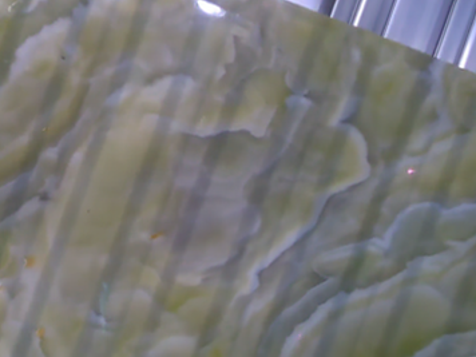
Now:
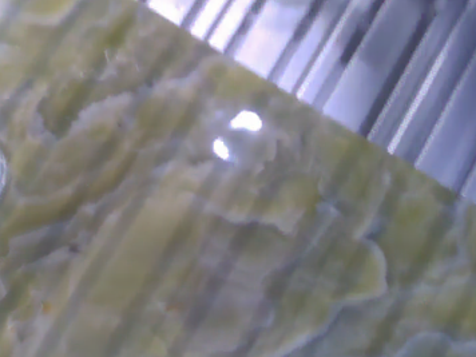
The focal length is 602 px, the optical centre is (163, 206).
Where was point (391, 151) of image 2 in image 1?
[356, 24]
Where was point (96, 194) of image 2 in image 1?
[54, 135]
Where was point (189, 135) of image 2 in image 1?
[139, 52]
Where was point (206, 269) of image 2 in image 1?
[183, 189]
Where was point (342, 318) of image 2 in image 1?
[330, 210]
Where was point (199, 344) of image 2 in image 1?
[190, 263]
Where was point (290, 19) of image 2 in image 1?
out of view
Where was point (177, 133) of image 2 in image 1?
[124, 51]
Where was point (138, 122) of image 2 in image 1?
[81, 48]
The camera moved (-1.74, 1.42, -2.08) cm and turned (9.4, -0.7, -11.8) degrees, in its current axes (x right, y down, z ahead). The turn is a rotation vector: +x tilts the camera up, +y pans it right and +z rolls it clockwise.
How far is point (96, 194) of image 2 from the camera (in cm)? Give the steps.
Match in image 1: (54, 135)
Lens distortion: small
Without the rotation = (54, 135) rotated by (-9.4, 0.7, 11.8) degrees = (69, 214)
Disparity in x = 69 − 96 = -27 px
Pixels from centre = 69 − 163 = -94 px
Depth = (focal length × move right − pixels from centre × move ahead) ÷ disparity = (602 × (-1.74) − (-94) × (-2.08)) ÷ (-27) = (-1047.48 − 195.52) ÷ (-27) = -1243 ÷ (-27) = 46.0 cm
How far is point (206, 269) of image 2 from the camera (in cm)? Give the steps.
Match in image 1: (183, 189)
Lens distortion: small
Without the rotation = (183, 189) rotated by (-9.4, 0.7, 11.8) degrees = (183, 293)
Disparity in y = 293 − 269 = 24 px
Pixels from centre = 293 − 206 = 87 px
Depth = (focal length × move down − pixels from centre × move ahead) ÷ disparity = (602 × 1.42 − 87 × (-2.08)) ÷ 24 = (854.84 − (-180.96)) ÷ 24 = 1035.8 ÷ 24 = 43.2 cm
